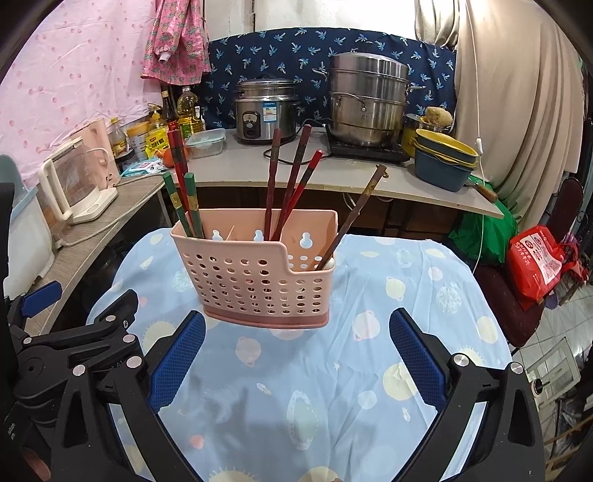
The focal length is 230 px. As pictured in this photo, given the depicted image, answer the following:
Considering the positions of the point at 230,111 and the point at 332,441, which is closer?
the point at 332,441

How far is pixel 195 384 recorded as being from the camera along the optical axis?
234 millimetres

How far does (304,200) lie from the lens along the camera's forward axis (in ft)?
2.155

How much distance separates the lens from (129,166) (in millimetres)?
655

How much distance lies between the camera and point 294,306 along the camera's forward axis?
27.6 cm

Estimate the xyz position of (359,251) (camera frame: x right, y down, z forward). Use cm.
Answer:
(11.0, 0.5, 40.3)

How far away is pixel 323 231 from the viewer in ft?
0.901

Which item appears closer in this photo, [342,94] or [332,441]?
[332,441]

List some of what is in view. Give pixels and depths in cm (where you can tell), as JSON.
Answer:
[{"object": "rice cooker", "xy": [265, 111], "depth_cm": 70.6}, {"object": "blue cloth", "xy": [389, 334]}, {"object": "red bag", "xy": [537, 260]}, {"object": "pink perforated utensil holder", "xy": [256, 276], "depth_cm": 24.4}, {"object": "steel steamer pot", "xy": [365, 104], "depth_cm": 57.4}]

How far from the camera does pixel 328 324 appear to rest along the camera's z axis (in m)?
0.305

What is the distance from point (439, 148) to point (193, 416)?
0.781 meters

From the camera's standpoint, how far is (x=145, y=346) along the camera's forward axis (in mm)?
263

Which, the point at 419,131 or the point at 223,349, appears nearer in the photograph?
the point at 223,349

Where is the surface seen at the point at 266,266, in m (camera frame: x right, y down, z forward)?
(-0.032, 0.017, 0.233)

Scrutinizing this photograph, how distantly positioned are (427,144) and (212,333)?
0.693m

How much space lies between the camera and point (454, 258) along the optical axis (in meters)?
0.393

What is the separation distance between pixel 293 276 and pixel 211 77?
3.765 feet

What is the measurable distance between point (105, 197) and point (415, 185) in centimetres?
87.6
